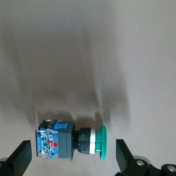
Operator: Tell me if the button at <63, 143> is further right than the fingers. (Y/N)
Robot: N.
